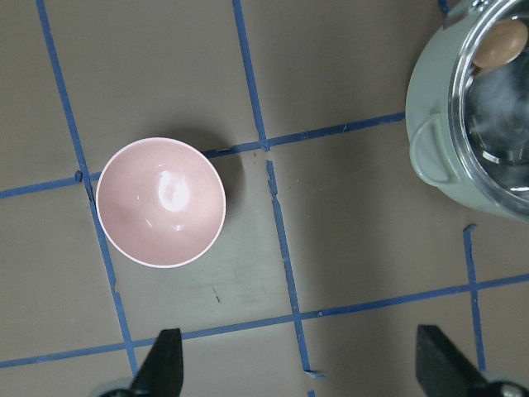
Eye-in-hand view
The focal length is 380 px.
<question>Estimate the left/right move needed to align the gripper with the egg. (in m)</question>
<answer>0.237m to the right</answer>
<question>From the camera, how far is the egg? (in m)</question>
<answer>0.399m</answer>
